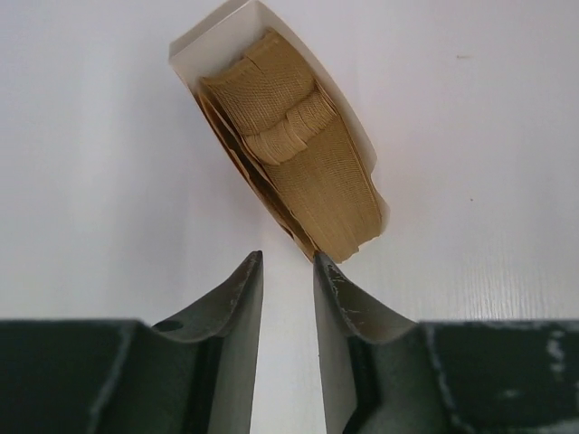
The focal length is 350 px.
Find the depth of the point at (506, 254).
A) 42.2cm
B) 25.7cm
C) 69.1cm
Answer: B)
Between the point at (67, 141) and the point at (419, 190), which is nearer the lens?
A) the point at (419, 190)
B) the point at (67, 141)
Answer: A)
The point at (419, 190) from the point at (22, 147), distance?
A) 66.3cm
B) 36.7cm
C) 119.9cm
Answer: B)
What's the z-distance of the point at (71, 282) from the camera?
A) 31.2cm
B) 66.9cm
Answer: A)
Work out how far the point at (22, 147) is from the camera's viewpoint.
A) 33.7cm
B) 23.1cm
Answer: A)
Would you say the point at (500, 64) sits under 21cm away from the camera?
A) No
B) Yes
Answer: A)
